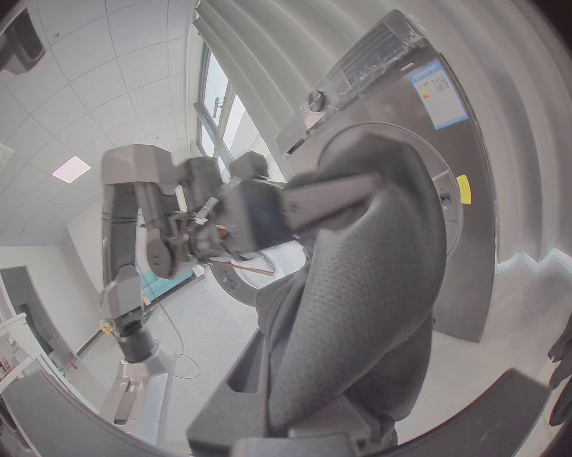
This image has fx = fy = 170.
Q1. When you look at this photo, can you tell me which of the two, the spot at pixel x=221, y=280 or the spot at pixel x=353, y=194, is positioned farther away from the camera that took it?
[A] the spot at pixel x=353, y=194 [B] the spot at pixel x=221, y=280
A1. [B]

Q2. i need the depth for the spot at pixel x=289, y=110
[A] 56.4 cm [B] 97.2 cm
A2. [B]

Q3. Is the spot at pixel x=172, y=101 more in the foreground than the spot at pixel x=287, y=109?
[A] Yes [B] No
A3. [B]

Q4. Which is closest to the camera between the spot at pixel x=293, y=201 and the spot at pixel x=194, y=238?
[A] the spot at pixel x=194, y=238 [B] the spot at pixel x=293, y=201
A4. [B]

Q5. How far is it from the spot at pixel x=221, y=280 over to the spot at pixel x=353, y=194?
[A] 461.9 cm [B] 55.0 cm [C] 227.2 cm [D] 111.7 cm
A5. [B]

